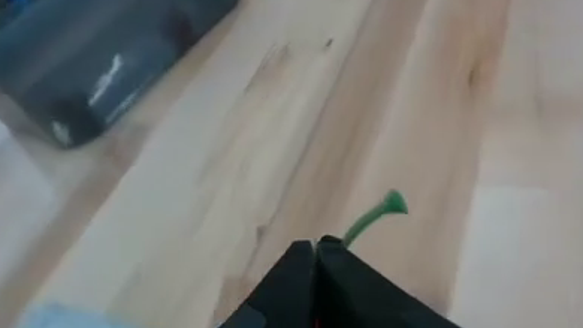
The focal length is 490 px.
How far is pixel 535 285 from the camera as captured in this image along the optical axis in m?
0.16

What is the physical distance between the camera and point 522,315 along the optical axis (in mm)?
151

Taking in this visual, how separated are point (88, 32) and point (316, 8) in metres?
0.14

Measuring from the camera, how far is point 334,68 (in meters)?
0.27

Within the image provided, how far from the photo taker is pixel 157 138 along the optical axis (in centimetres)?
27.4

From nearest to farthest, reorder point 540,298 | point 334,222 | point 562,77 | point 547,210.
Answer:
point 540,298, point 547,210, point 334,222, point 562,77

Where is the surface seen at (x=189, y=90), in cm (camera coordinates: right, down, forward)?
(-6.4, -4.5, 29.9)

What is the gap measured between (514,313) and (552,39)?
0.14 metres

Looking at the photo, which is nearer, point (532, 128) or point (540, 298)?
point (540, 298)

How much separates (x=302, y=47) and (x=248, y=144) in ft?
0.27

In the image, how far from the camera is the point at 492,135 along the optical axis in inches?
8.06

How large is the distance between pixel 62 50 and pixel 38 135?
0.07 m

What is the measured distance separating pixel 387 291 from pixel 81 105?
247mm

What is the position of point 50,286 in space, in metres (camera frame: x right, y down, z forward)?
(-0.112, 0.057, 0.216)

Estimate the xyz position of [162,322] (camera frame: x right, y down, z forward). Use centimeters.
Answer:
(-5.1, 6.2, 18.5)

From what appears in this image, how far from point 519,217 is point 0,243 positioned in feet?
0.81

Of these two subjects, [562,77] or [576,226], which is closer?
[576,226]

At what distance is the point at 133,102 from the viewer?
1.002ft

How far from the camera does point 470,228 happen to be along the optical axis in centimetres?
17.7

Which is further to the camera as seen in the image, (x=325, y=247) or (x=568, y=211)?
(x=568, y=211)

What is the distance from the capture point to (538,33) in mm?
242

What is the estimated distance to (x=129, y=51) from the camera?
29.0 cm

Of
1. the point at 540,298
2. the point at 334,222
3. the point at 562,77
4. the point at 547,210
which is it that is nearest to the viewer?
the point at 540,298
